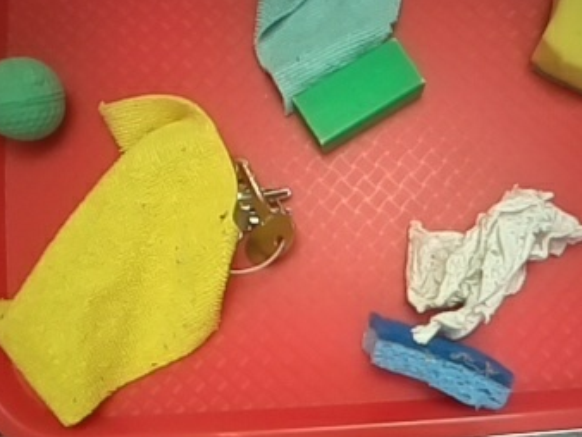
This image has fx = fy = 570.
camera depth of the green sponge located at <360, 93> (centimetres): 29.9
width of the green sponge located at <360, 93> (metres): 0.035
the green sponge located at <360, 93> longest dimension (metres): 0.066
